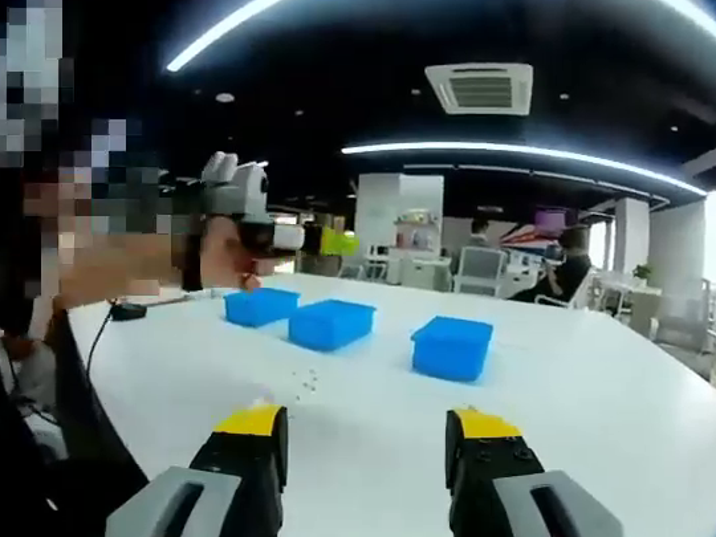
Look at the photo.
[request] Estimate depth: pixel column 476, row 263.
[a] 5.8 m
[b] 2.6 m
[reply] [b] 2.6 m
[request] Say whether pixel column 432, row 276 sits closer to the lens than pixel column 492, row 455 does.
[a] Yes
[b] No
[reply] [b] No
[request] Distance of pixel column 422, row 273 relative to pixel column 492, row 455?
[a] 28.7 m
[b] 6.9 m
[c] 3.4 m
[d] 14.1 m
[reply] [c] 3.4 m
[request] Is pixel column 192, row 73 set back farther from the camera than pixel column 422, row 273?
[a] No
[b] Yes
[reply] [a] No
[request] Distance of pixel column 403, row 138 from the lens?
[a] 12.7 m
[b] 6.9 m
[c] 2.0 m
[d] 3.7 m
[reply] [d] 3.7 m
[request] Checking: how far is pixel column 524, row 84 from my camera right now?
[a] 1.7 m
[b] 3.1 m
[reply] [a] 1.7 m
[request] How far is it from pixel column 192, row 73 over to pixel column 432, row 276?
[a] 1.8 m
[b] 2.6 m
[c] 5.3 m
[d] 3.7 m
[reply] [d] 3.7 m
